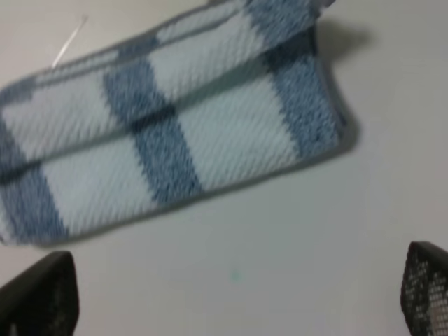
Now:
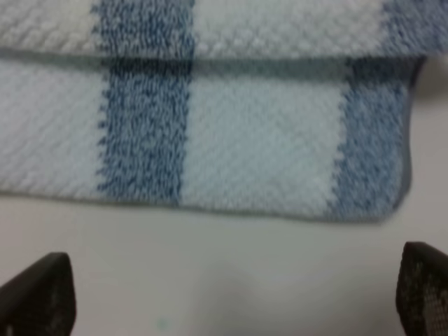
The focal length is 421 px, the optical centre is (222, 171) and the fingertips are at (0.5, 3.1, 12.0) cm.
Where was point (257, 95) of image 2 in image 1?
[218, 106]
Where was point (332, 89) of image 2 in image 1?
[262, 81]
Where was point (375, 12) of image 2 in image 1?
[248, 29]
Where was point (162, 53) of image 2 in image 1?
[150, 109]
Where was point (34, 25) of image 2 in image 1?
[81, 126]
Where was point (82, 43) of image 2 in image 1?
[108, 124]
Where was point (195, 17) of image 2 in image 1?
[156, 82]
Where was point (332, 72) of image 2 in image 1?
[256, 72]
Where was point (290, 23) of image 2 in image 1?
[205, 58]
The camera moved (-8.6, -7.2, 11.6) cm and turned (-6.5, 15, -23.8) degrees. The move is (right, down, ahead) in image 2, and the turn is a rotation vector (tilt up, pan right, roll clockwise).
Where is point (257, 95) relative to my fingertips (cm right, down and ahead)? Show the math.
In image 1: (218, 106)
Lens distortion: small
With the camera's turn undone = (218, 106) rotated by (6.5, -15, 23.8) degrees = (145, 35)
Shift in x = 145 - 257 = -112 px
Pixels from centre = 145 - 222 = -77 px
Depth = (focal length * move right - pixels from centre * move ahead) / shift = (421 * (-8.6) - (-77) * 11.6) / (-112) = (-3620.6 - (-893.2)) / (-112) = -2727.4 / (-112) = 24.4 cm
Right of the camera = (x - centre x) * depth / focal length = (257 - 222) * 24.4 / 421 = 2.0 cm
Down from the camera = (y - centre y) * depth / focal length = (95 - 171) * 24.4 / 421 = -4.4 cm
Offset = (right, down, depth) - fingertips = (2.0, -4.4, 24.4) - (0.5, 3.1, 12.0) = (1.5, -7.5, 12.4) cm
Between the fingers? no
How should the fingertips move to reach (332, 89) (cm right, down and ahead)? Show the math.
In image 1: (262, 81)
Lens distortion: small
With the camera's turn undone = (262, 81) rotated by (6.5, -15, 23.8) degrees = (198, 33)
Shift in x = 198 - 332 = -134 px
Pixels from centre = 198 - 222 = -24 px
Depth = (focal length * move right - pixels from centre * move ahead) / shift = (421 * (-8.6) - (-24) * 11.6) / (-134) = (-3620.6 - (-278.4)) / (-134) = -3342.2 / (-134) = 24.9 cm
Right of the camera = (x - centre x) * depth / focal length = (332 - 222) * 24.9 / 421 = 6.5 cm
Down from the camera = (y - centre y) * depth / focal length = (89 - 171) * 24.9 / 421 = -4.8 cm
Offset = (right, down, depth) - fingertips = (6.5, -4.8, 24.9) - (0.5, 3.1, 12.0) = (6.0, -7.9, 12.9) cm
Between the fingers? no
